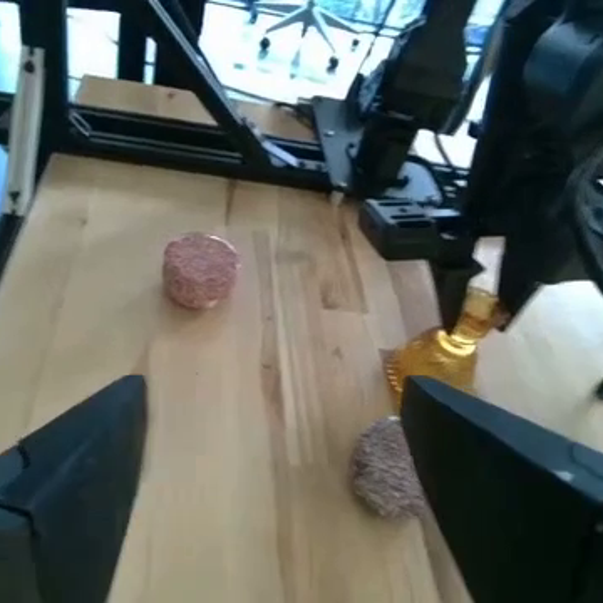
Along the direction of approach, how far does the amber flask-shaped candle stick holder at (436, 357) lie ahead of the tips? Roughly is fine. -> 28cm
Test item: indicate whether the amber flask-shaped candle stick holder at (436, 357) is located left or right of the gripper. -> right
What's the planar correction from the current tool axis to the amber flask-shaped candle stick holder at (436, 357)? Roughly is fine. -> right 14cm; down 13cm
